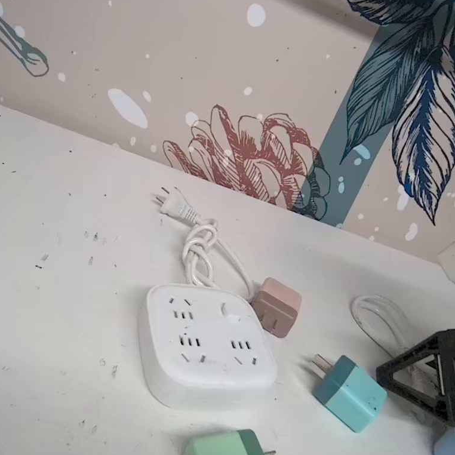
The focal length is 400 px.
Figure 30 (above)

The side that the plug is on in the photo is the right.
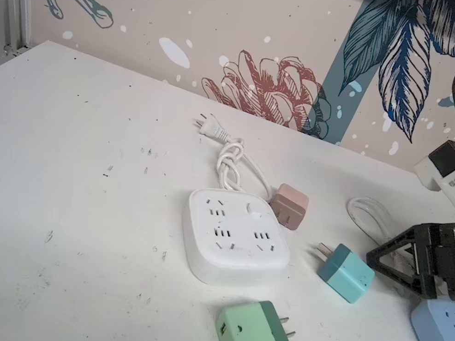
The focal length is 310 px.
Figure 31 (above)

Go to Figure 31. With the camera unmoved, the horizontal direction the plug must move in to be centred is left.
